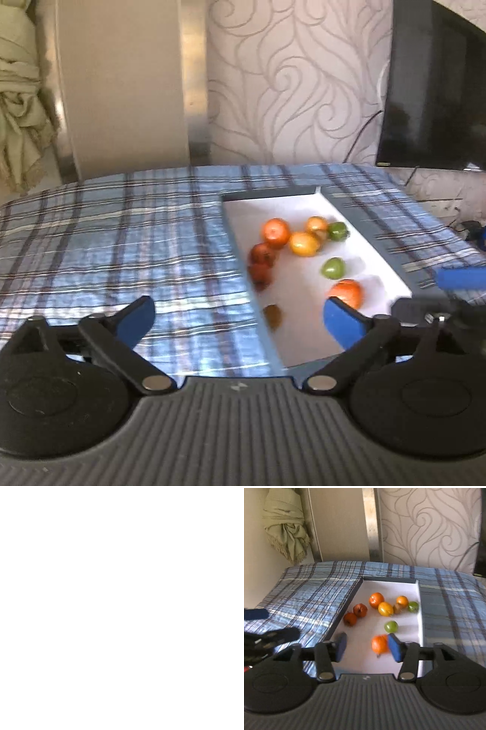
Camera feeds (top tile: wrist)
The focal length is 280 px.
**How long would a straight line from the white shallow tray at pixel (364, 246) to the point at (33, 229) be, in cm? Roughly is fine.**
57

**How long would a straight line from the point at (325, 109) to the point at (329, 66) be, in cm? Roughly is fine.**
12

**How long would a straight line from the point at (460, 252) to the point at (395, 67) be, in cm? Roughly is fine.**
48

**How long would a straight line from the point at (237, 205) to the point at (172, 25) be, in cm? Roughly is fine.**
42

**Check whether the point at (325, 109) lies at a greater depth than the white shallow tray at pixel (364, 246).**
yes

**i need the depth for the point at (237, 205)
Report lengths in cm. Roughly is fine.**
44

